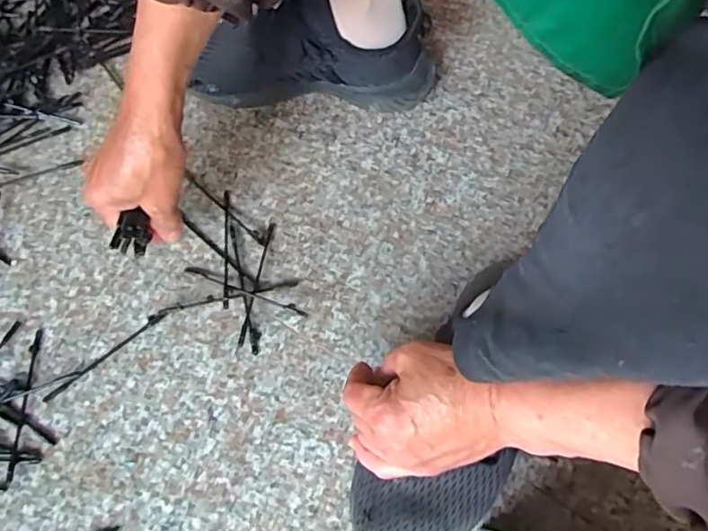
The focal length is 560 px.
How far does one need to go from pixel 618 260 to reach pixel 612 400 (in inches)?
4.26

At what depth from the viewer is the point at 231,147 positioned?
532mm

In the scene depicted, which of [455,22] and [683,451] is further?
[455,22]

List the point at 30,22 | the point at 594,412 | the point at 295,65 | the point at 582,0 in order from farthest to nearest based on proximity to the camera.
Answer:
the point at 30,22
the point at 295,65
the point at 582,0
the point at 594,412

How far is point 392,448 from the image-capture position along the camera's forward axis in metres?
0.355

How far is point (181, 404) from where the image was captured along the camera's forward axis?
440mm

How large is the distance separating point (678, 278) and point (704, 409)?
8.6 cm

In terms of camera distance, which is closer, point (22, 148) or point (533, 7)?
point (533, 7)

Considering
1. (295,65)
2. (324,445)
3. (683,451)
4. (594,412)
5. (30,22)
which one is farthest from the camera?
(30,22)

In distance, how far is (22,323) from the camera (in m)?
0.451

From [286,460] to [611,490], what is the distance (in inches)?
9.79

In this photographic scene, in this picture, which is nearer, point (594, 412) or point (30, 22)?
point (594, 412)

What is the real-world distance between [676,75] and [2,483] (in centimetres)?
47.9

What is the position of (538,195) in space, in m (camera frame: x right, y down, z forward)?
(0.172, -0.066, 0.535)

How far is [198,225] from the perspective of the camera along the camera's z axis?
19.51 inches

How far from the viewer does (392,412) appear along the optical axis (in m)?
0.347

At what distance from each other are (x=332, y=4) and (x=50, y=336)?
36.1 centimetres

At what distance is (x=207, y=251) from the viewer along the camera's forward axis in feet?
1.605

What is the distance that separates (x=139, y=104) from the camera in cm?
36.4

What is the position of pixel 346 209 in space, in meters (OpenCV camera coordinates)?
(-0.008, -0.051, 0.517)

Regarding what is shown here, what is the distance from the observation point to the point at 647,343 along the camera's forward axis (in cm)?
20.0

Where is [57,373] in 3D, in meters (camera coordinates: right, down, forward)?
(-0.238, 0.087, 0.440)
